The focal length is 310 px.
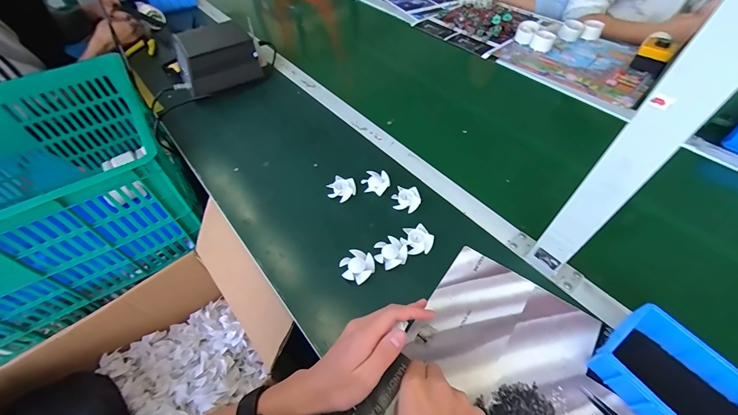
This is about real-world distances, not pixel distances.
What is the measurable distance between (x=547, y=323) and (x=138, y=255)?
752mm

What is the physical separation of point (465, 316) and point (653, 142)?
0.265m

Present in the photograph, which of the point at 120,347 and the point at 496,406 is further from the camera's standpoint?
the point at 120,347

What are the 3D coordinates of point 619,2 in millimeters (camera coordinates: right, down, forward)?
(772, -633, 970)

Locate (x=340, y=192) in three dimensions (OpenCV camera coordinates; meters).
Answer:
(-0.048, -0.025, 0.523)

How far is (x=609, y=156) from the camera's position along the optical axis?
0.290 m

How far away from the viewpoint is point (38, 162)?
845mm

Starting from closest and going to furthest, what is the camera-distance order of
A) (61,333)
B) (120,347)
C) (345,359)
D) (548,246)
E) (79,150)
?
1. (345,359)
2. (548,246)
3. (61,333)
4. (120,347)
5. (79,150)

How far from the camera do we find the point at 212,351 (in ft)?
2.207

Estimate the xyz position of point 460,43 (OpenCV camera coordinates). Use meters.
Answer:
(0.250, -0.449, 0.862)

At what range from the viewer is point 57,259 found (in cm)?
56.0

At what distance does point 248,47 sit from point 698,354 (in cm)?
87.8

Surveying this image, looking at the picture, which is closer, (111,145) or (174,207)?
(174,207)

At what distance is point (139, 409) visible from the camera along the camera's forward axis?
0.592 meters

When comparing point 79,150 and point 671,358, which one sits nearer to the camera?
point 671,358

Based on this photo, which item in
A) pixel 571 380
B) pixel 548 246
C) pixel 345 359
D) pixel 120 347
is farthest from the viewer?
pixel 120 347

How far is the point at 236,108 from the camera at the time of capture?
2.546 ft

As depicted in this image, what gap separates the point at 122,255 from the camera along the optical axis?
63.2 cm

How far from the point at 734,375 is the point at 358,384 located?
374mm

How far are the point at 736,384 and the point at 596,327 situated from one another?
117 mm

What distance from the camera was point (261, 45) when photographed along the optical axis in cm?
79.5

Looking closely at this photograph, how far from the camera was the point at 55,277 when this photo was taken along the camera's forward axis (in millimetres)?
581

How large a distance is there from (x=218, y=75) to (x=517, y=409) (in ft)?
2.591
